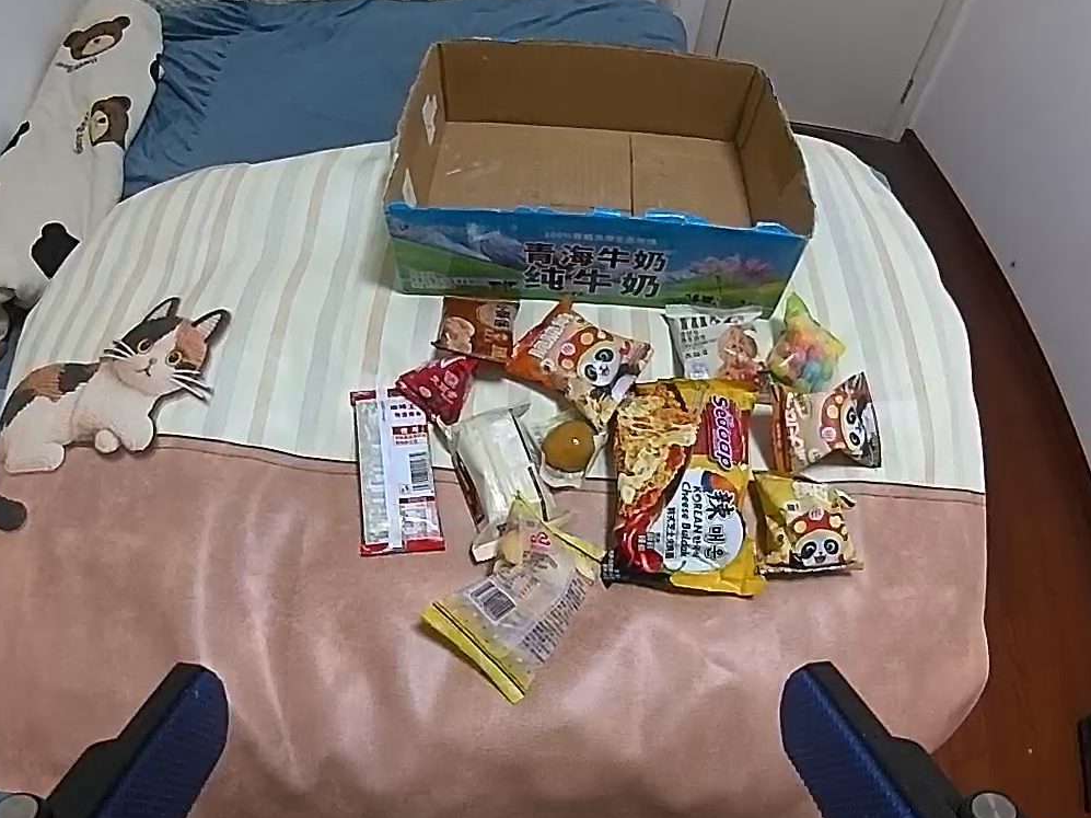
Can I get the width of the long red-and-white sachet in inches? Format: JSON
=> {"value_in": 1.8}
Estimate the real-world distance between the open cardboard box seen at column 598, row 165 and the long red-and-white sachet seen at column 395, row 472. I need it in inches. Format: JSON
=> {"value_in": 12.6}
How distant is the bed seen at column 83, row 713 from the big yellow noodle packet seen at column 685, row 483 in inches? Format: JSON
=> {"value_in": 16.7}
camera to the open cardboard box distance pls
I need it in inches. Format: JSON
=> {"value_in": 21.0}
